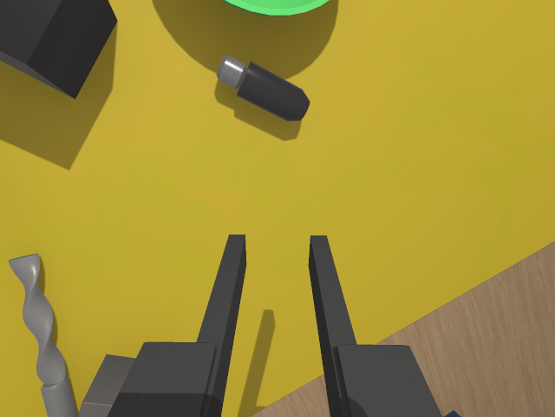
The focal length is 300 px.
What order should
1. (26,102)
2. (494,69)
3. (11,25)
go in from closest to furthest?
(11,25), (26,102), (494,69)

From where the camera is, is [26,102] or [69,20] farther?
[26,102]

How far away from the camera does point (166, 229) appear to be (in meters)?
0.169

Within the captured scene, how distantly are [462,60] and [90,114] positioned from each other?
249 mm

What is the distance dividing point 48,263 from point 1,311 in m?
0.032

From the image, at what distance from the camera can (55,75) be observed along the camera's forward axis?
127 millimetres

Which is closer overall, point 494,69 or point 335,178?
point 335,178

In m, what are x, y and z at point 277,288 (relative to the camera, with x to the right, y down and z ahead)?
(0.000, 0.052, 0.191)

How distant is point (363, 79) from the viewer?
196 mm

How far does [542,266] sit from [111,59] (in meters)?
2.027

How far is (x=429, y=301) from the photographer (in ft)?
0.742

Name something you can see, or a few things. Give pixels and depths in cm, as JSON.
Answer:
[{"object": "plug", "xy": [264, 89], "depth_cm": 15.9}, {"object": "cube", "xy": [55, 39], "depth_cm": 11.5}]

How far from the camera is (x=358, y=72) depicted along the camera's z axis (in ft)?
0.638

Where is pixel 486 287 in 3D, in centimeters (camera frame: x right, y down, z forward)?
(101.1, 38.3, 142.6)

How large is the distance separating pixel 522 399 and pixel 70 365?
218.9cm

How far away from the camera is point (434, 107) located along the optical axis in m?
0.213

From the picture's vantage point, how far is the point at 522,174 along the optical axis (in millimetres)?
242

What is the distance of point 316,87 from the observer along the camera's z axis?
18.7 cm
